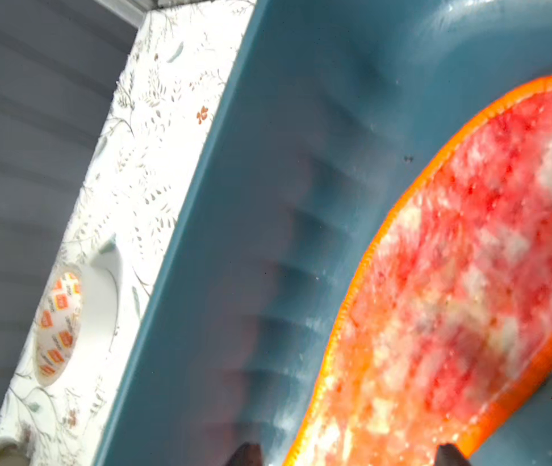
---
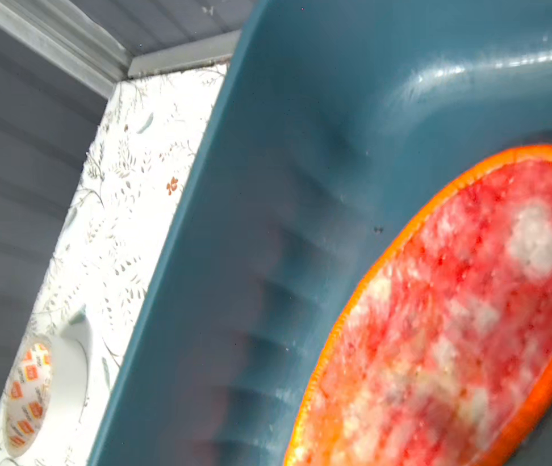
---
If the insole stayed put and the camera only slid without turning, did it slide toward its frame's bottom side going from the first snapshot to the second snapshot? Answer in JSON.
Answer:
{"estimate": "no"}
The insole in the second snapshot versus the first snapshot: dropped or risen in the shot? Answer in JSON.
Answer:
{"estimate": "dropped"}
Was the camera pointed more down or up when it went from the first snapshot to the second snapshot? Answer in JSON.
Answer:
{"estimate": "up"}
